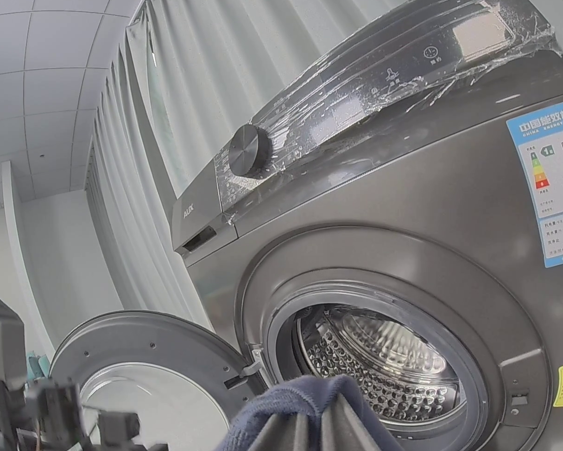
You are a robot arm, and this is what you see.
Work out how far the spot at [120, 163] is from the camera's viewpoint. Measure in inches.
78.2 in

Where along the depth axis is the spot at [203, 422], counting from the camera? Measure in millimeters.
326 mm

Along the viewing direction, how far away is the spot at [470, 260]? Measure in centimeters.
15.3 cm

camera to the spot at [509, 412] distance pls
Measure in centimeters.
13.0 cm

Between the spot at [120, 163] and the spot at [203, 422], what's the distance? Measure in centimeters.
231.1 cm

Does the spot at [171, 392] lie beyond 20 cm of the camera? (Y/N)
Y

